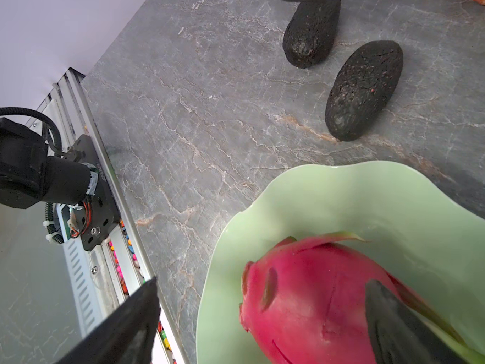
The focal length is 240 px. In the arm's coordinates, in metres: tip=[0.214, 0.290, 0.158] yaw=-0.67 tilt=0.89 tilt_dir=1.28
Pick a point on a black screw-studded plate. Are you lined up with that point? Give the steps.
Black screw-studded plate: at (93, 221)
Going straight down, the gripper lands at: (298, 278)
Gap right in the image: about -0.340 m
Gap up in the image: about 0.054 m
Image right, in the arm's axes = (cos(yaw), sin(yaw)) = (cos(-0.67), sin(-0.67)) = (0.784, -0.621)
Image up, in the arm's axes = (-sin(yaw), cos(yaw)) = (0.621, 0.784)
Move = gap right * image right + gap up * image up = -0.340 * (0.784, -0.621) + 0.054 * (0.621, 0.784) = (-0.233, 0.253) m
Target = tip + move = (0.214, 0.290) + (-0.233, 0.253) = (-0.019, 0.543) m
Distance to move = sqrt((-0.233)^2 + 0.253^2) = 0.344 m
Lined up (within 0.02 m)? 0.344 >= 0.02, so no
